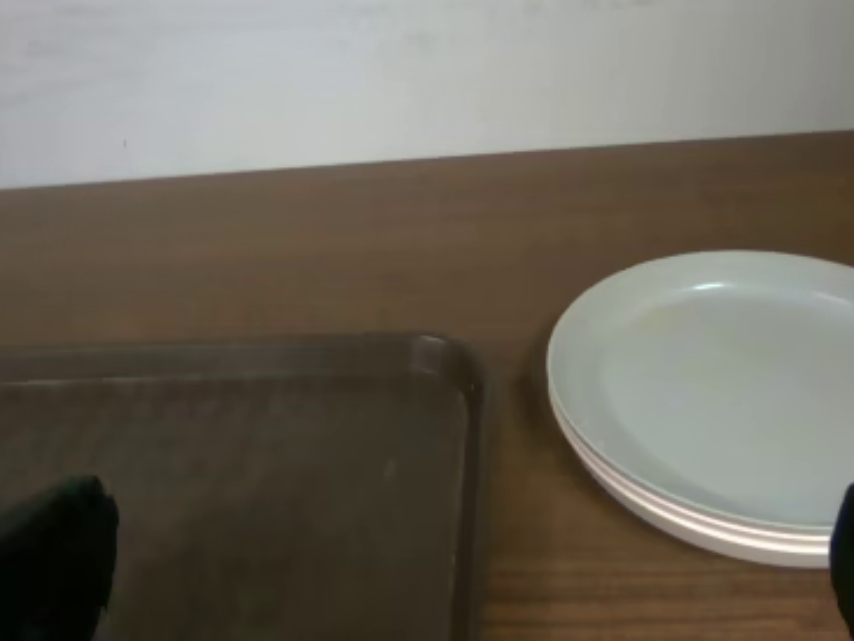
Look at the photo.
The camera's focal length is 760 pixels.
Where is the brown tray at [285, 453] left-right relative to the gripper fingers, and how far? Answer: Left: 8.5 cm
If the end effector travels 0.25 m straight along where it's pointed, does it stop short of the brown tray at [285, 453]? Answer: No
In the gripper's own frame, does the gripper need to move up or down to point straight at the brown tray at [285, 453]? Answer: Down
